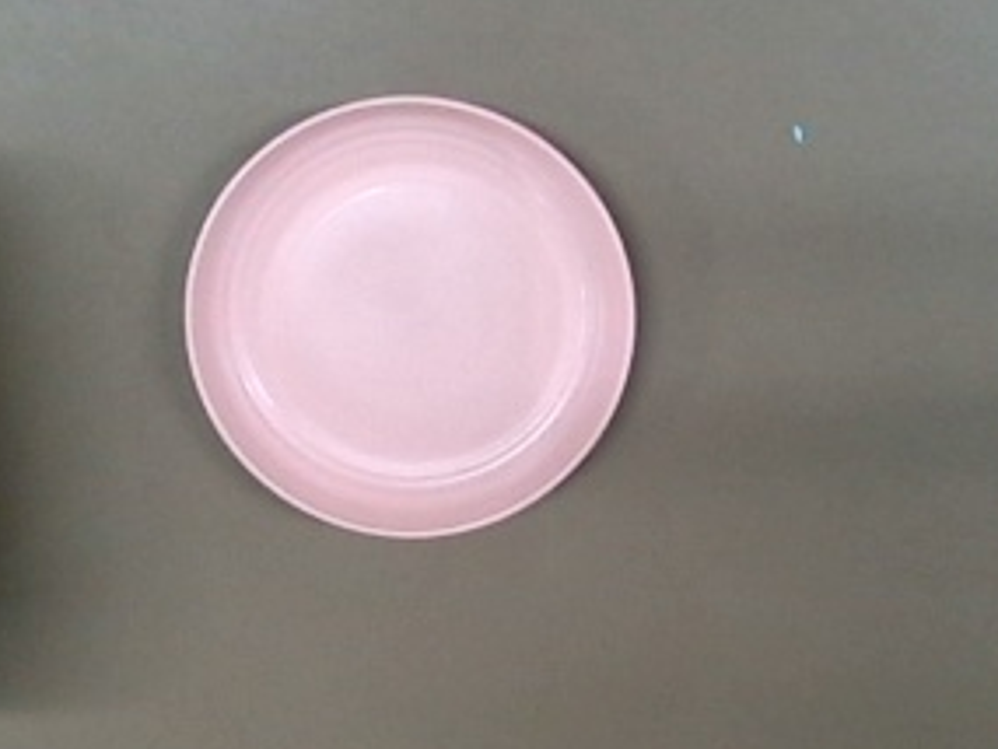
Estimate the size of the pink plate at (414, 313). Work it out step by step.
True size ≈ 20.0 cm
Opposite edges: (187, 318), (635, 318)
Size in the image = 635 − 187 = 448 px
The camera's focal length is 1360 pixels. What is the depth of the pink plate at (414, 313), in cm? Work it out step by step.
Distance from the camera = focal length × true size ÷ size in the image = 1360 × 20.0 ÷ 448 = 60.7 cm
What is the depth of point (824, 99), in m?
0.601
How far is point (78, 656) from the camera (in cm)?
65.8
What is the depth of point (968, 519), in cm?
63.7
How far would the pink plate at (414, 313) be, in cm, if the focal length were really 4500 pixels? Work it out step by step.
Distance from the camera = focal length × true size ÷ size in the image = 4500 × 20.0 ÷ 448 = 200.9 cm
